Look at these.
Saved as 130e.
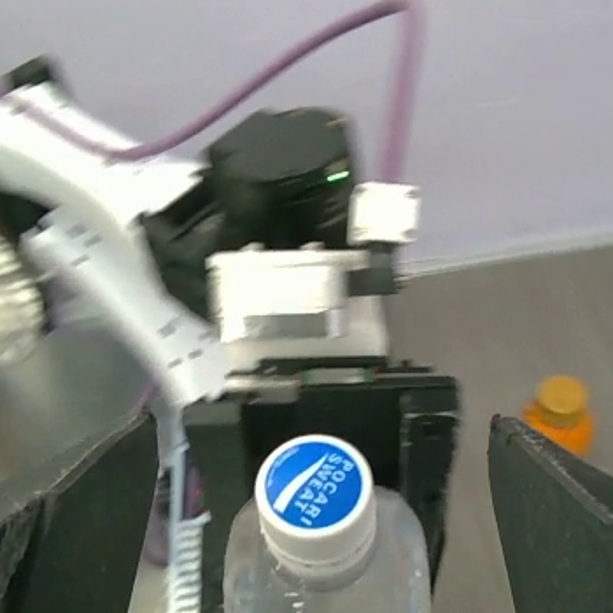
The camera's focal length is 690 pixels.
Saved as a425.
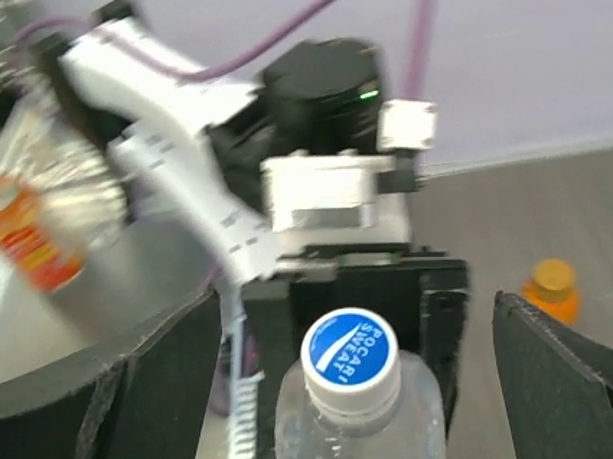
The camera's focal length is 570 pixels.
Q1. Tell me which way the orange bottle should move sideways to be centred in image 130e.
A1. left

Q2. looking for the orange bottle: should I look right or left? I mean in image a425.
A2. right

